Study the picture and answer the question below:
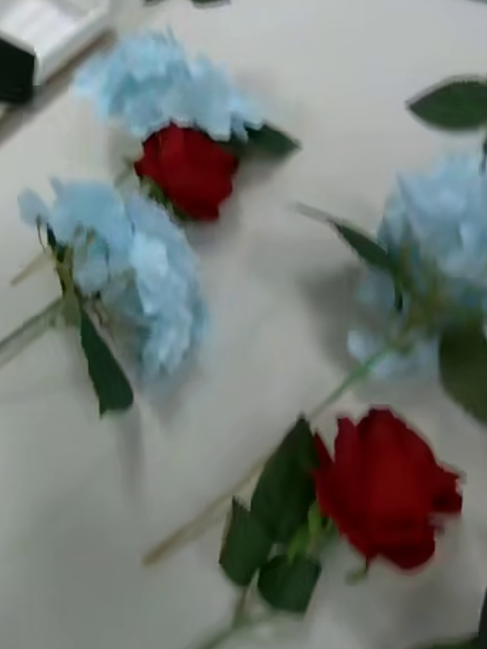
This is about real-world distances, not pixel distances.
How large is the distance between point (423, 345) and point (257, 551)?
16.1 cm

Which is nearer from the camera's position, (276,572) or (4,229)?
(276,572)

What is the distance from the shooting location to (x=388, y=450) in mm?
276

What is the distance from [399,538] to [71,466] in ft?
0.803

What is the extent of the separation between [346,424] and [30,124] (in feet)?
1.816

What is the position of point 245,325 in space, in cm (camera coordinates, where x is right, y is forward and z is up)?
(0.1, 41.6, 0.0)

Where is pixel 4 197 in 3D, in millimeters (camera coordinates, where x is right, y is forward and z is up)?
(-262, 600, 140)

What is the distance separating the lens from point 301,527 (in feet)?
1.020

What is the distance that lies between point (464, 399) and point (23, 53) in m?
0.290

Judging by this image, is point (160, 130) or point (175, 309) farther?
point (160, 130)

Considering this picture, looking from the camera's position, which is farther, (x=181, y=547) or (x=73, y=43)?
(x=73, y=43)

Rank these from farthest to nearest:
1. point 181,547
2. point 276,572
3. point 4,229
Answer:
1. point 4,229
2. point 181,547
3. point 276,572

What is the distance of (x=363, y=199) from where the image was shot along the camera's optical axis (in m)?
0.432

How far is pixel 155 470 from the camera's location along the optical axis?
386mm

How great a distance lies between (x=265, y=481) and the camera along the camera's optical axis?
30.2cm

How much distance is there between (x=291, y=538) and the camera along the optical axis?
0.313 meters

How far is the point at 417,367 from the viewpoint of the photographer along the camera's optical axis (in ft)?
1.163

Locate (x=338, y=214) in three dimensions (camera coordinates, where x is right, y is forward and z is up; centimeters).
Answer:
(7.3, 43.5, 8.6)

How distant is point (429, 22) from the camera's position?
50.0 cm

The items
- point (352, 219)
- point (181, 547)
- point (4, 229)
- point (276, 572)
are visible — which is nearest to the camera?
point (276, 572)

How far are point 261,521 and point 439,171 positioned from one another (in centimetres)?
21.4

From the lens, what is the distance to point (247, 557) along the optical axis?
0.308 metres
